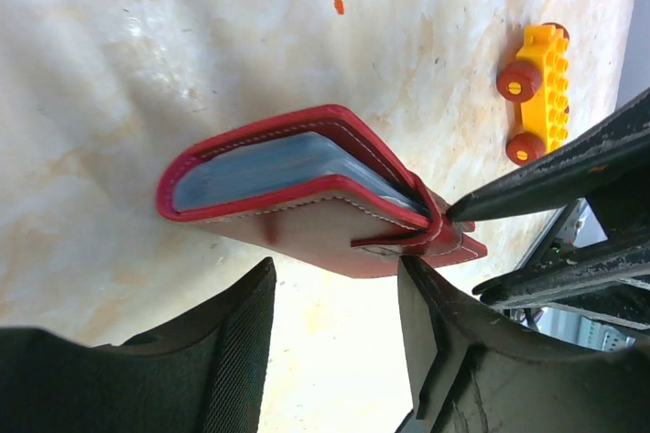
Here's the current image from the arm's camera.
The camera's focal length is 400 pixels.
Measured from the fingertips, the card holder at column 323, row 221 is 4 cm away.
